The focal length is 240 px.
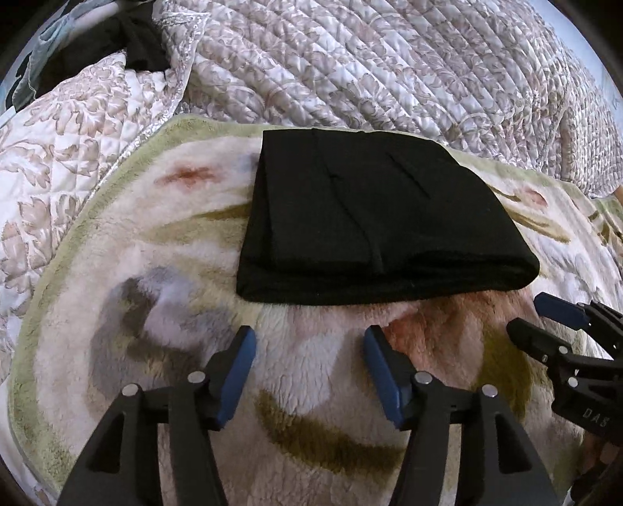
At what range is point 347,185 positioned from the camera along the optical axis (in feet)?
0.525

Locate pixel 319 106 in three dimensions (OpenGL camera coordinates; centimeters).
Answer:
(1.9, 25.1, -31.4)

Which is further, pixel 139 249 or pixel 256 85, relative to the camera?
pixel 256 85

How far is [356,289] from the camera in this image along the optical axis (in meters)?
0.129

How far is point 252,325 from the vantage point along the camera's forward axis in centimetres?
12.1

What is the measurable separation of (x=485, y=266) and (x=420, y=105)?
1.108 ft

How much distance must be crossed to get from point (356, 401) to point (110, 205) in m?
0.240

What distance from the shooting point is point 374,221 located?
13.5cm

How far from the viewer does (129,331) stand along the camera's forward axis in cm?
10.2

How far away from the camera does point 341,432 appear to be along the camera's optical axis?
0.286 feet

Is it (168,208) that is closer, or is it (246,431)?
(246,431)

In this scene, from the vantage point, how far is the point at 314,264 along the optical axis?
11.6cm

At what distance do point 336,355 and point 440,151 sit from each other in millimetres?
241

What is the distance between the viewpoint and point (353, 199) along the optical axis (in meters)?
0.150

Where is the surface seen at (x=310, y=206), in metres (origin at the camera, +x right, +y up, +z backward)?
(0.001, 0.037, -0.143)

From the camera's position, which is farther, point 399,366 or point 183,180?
point 183,180

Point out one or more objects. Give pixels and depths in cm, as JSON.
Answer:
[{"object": "black pants", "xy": [373, 222], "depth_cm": 13.5}, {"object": "quilted leaf-print bedspread", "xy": [389, 70], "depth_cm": 27.3}, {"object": "fleecy floral blanket", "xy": [163, 241], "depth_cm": 14.5}]

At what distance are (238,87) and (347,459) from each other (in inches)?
17.34
